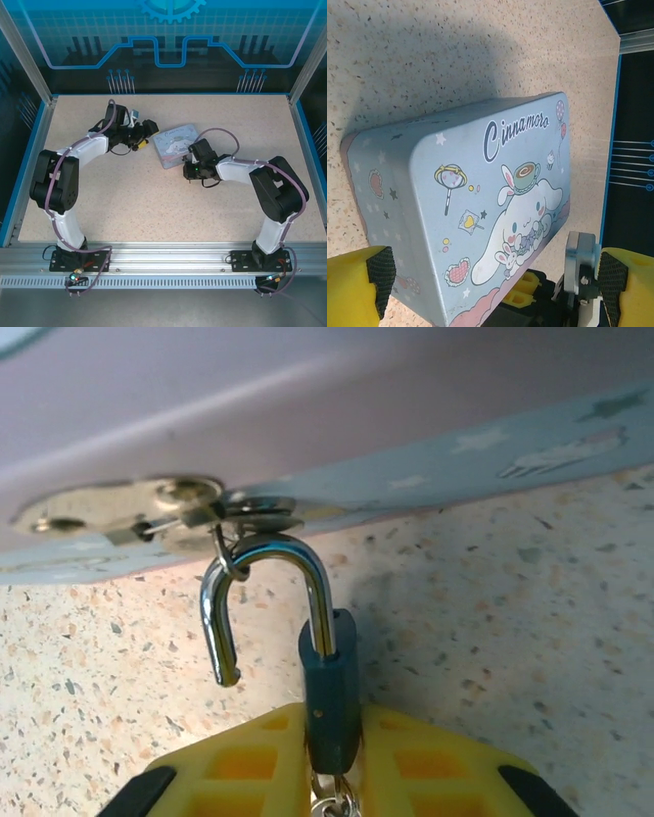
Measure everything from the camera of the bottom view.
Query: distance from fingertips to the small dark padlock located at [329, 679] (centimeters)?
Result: 2.1 centimeters
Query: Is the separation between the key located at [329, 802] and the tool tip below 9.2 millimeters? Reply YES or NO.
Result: NO
